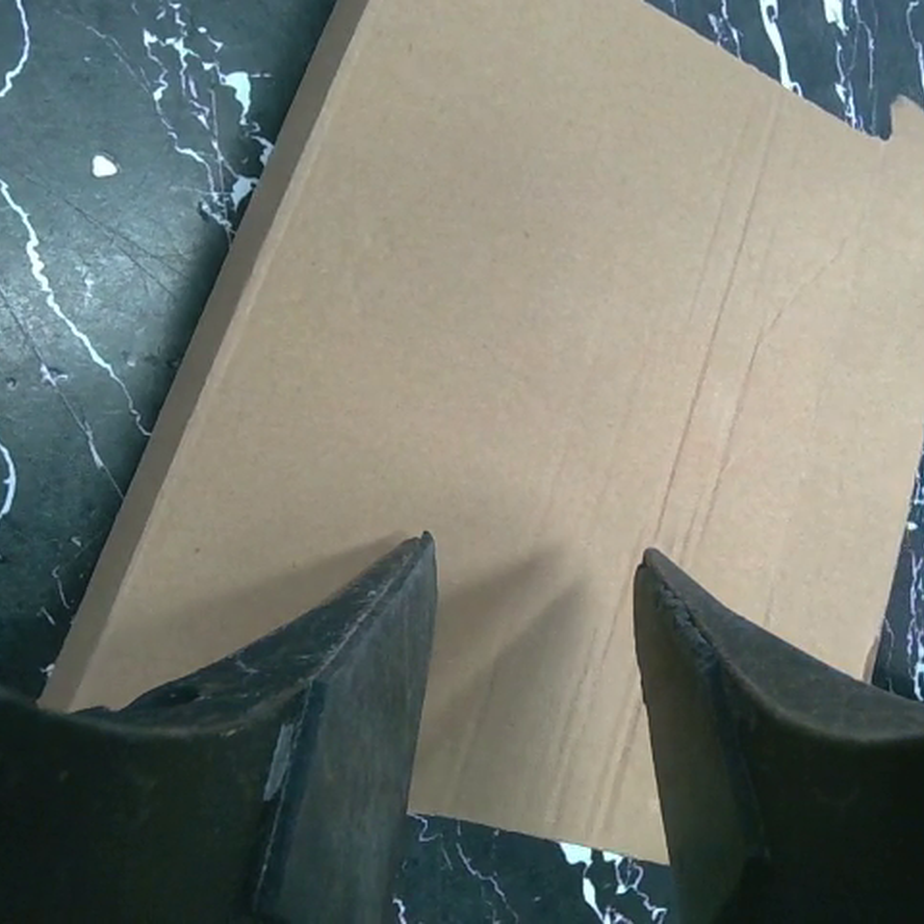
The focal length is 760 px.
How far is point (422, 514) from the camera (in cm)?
15.6
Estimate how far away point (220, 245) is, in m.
0.170
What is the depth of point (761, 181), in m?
0.189
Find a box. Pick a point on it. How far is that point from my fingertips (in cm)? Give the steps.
Where the fingertips would meet: pixel (529, 563), depth ≈ 14.9 cm
Box: pixel (572, 299), depth ≈ 17.0 cm
Ahead = object depth - fingertip depth = 17.0 - 14.9 = 2.1 cm
Right of the fingertips ≈ 0.9 cm
Down from the fingertips ≈ -5.7 cm
Distance = sqrt(ahead^2 + right^2 + down^2) = sqrt(2.1^2 + 0.9^2 + (-5.7)^2) = 6.1 cm
